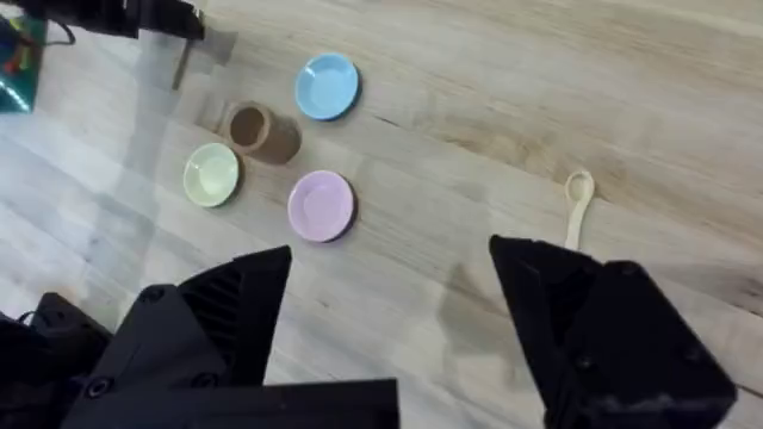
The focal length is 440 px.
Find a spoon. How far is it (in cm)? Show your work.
Pixel: (581, 185)
Endpoints: (579, 172), (579, 235)
Size in the image = 235 − 172 = 63 px
True size ≈ 5.9 cm
Distance from the camera = focal length × true size ÷ size in the image = 440 × 5.9 ÷ 63 = 41.2 cm
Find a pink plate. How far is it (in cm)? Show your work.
Pixel: (322, 200)
Endpoints: (321, 171), (321, 241)
Size in the image = 241 − 171 = 70 px
True size ≈ 7.8 cm
Distance from the camera = focal length × true size ÷ size in the image = 440 × 7.8 ÷ 70 = 49.0 cm
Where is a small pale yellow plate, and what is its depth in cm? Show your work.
Pixel: (210, 176)
Endpoints: (211, 143), (211, 206)
Size in the image = 206 − 143 = 63 px
True size ≈ 7.9 cm
Distance from the camera = focal length × true size ÷ size in the image = 440 × 7.9 ÷ 63 = 55.2 cm
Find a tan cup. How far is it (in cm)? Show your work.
Pixel: (260, 132)
Endpoints: (226, 121), (300, 146)
Size in the image = √((300 − 226)² + (146 − 121)²) = 78 px
True size ≈ 8.3 cm
Distance from the camera = focal length × true size ÷ size in the image = 440 × 8.3 ÷ 78 = 46.8 cm
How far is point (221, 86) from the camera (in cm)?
55.8
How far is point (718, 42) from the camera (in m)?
0.388
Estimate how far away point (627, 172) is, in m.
0.396
